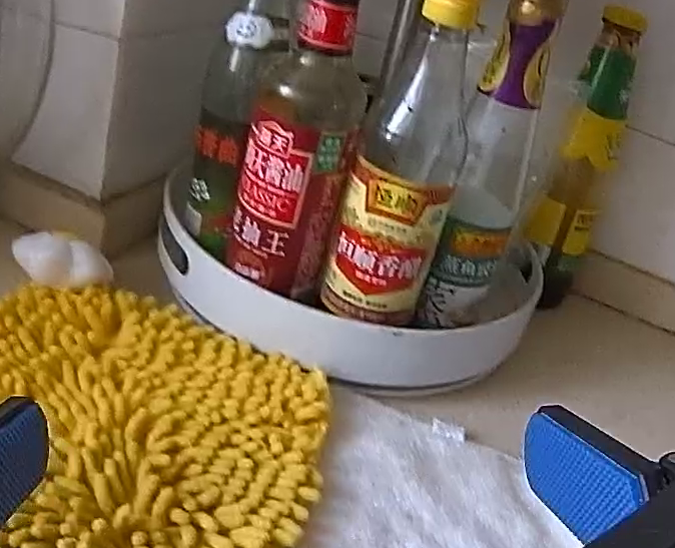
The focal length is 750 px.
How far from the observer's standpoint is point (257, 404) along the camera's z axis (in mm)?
422

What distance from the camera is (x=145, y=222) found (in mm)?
579

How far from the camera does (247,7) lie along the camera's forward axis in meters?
0.454

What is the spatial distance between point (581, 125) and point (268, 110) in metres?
0.282

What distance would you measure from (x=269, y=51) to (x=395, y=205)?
0.413 ft

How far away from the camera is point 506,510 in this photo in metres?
0.410

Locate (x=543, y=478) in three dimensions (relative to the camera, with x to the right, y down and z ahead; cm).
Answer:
(3.9, 3.9, 13.7)

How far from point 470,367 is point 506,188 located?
0.395 feet

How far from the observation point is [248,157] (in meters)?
0.437

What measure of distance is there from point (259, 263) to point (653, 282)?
40.0 centimetres

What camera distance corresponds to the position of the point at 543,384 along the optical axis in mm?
545

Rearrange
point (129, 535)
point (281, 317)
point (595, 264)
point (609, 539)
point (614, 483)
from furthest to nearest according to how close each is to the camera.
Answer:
point (595, 264)
point (281, 317)
point (129, 535)
point (614, 483)
point (609, 539)

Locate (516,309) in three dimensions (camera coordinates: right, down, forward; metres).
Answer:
(0.132, 0.026, 0.548)

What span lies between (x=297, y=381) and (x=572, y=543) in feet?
0.614

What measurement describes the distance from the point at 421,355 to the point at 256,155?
15.8cm

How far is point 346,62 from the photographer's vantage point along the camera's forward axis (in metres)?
0.417

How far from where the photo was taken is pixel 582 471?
12.1 centimetres

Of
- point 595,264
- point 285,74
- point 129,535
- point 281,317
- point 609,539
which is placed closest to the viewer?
point 609,539

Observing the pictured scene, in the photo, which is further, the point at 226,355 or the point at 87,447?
the point at 226,355

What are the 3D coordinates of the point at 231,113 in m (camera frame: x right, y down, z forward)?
(-0.067, -0.101, 0.469)

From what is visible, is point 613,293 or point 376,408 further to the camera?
point 613,293

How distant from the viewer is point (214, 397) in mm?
422

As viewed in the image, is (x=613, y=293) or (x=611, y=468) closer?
(x=611, y=468)
